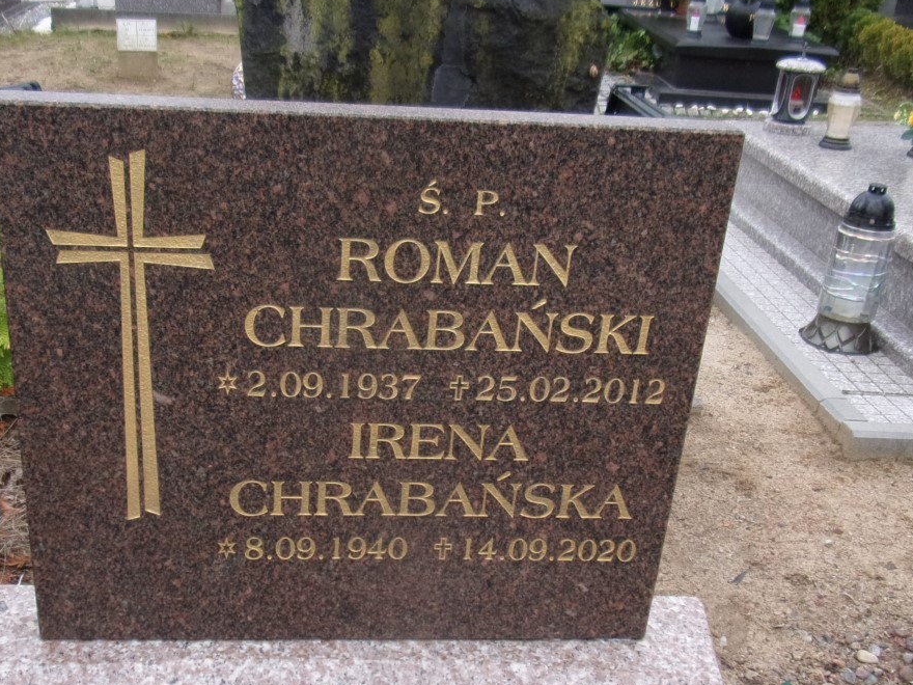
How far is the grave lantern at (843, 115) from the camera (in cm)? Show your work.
Edge pixels: (851, 70), (835, 149)
Physical size ≈ 28.5 cm
Apparent size = √((851 - 835)² + (149 - 70)²) = 81 px
Focal length ≈ 1040 px
Distance from the camera = focal length · physical size / apparent size = 1040 · 28.5 / 81 = 365.9 cm
